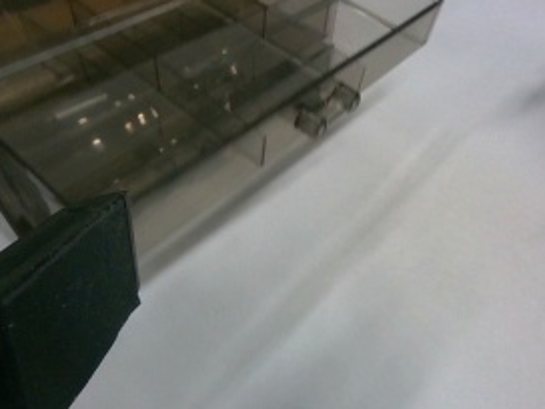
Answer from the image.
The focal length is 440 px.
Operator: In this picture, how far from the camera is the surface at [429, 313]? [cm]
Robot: 21.9 cm.
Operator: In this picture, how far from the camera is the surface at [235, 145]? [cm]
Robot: 16.3 cm.
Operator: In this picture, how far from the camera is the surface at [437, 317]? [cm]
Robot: 21.8 cm.
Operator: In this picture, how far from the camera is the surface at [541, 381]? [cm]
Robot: 19.9 cm.
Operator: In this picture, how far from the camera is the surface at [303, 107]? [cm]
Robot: 17.9 cm.
